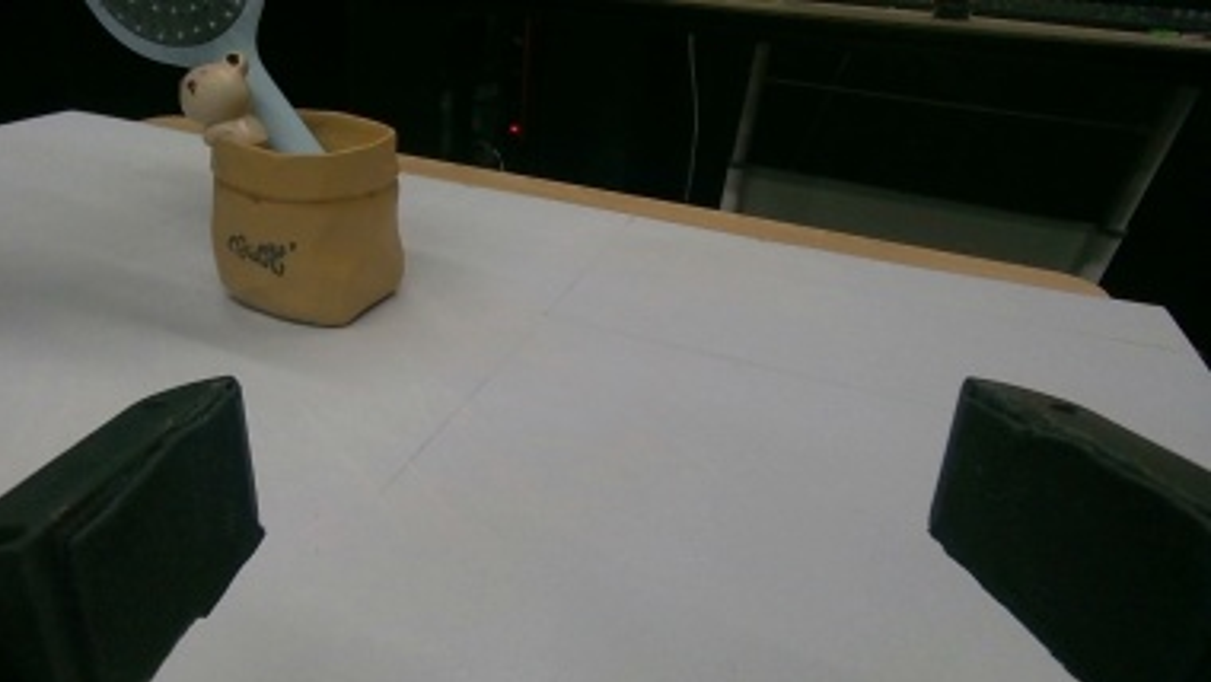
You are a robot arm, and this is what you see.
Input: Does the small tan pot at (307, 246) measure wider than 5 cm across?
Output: Yes.
